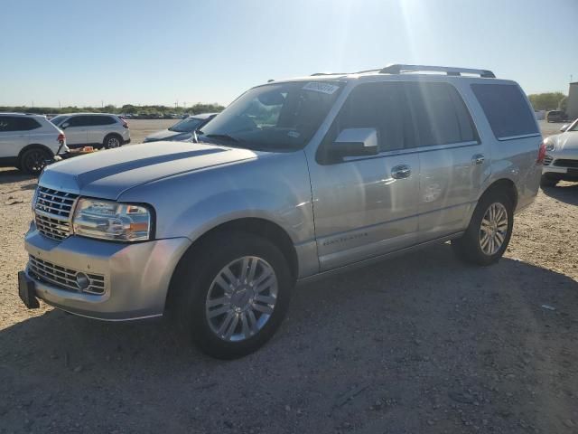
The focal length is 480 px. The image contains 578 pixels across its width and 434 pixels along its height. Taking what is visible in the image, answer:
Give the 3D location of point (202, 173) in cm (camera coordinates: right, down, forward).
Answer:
(-55, -28, 304)

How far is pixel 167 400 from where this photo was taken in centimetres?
287

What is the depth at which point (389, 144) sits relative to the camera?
13.3 feet

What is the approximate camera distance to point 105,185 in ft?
9.55

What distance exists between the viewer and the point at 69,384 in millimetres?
3010

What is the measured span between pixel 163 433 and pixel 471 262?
377cm

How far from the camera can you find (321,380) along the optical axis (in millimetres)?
3078

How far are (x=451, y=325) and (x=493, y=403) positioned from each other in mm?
1056

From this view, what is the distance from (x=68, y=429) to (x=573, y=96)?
50.7 m

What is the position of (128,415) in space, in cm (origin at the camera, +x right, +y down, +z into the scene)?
(-91, 113, 273)

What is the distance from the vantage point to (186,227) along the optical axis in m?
2.87

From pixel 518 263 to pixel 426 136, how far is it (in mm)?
2087

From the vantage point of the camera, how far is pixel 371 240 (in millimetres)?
3938

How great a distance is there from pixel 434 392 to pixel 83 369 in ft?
7.45

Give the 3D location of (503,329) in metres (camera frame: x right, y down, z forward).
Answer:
(1.68, 0.88, 3.76)

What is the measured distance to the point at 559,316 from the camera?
13.1 ft

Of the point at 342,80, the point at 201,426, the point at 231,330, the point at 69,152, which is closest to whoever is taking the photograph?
the point at 201,426

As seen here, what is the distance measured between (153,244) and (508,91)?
4.37 m

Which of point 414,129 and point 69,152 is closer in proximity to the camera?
point 414,129

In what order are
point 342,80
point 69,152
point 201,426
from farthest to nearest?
point 69,152 → point 342,80 → point 201,426

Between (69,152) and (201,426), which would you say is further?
(69,152)

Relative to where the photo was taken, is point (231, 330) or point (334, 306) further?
point (334, 306)

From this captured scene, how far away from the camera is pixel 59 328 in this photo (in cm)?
370
